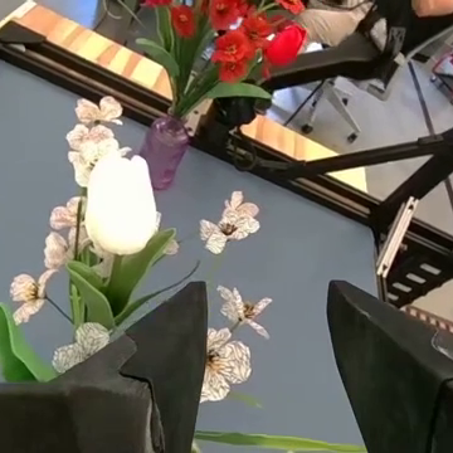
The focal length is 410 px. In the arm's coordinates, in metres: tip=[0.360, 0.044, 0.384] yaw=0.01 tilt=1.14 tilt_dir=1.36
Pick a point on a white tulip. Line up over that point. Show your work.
White tulip: at (122, 200)
Where the gripper would land: below the picture
Error right in the picture ≈ -0.039 m
Error up in the picture ≈ 0.074 m
Picture right, in the arm's axes = (cos(yaw), sin(yaw)) = (cos(0.01), sin(0.01)) = (1.000, 0.010)
Picture up, in the arm's axes = (-sin(yaw), cos(yaw)) = (-0.010, 1.000)
Move = error right * picture right + error up * picture up = -0.039 * (1.000, 0.010) + 0.074 * (-0.010, 1.000) = (-0.040, 0.074) m
Target = tip + move = (0.360, 0.044) + (-0.040, 0.074) = (0.320, 0.118) m
Distance to move = sqrt((-0.040)^2 + 0.074^2) = 0.084 m
Lined up to begin with (within 0.02 m)? 0.084 >= 0.02, so no
